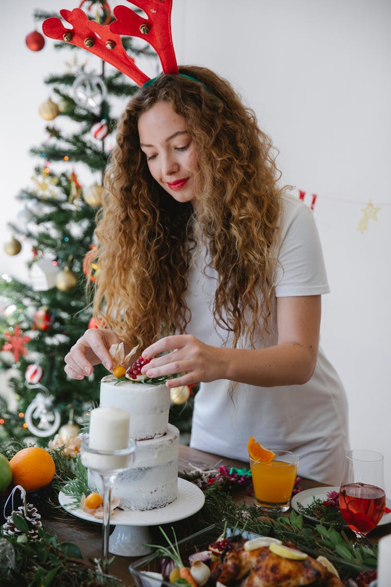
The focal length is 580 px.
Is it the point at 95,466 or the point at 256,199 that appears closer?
the point at 95,466

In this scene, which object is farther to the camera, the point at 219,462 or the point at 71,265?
the point at 71,265

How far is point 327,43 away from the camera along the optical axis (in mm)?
2977

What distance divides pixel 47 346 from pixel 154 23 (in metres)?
1.79

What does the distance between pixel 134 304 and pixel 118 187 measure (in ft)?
1.25

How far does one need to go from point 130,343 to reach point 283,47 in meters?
2.16

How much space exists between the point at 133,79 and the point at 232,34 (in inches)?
76.3

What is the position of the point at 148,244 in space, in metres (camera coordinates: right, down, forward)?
(-0.15, -0.15, 1.80)

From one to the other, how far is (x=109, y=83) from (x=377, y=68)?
1.31 metres

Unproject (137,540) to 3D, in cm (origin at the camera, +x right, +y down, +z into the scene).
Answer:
(-10, 45, 105)

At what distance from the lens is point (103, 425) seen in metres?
0.85

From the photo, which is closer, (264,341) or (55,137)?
(264,341)

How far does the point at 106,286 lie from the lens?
1.84 m

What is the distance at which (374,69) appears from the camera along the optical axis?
282cm

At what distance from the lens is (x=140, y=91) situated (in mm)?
1607

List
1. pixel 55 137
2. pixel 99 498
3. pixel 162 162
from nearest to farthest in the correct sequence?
pixel 99 498 < pixel 162 162 < pixel 55 137

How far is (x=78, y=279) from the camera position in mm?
2875

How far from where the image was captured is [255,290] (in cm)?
161

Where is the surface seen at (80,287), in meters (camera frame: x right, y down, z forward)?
(-0.58, -0.03, 2.88)

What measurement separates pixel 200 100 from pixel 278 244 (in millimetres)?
445

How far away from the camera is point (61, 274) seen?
273 cm

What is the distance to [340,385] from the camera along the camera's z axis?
5.90ft

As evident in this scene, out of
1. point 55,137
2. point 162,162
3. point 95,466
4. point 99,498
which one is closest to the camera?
point 95,466
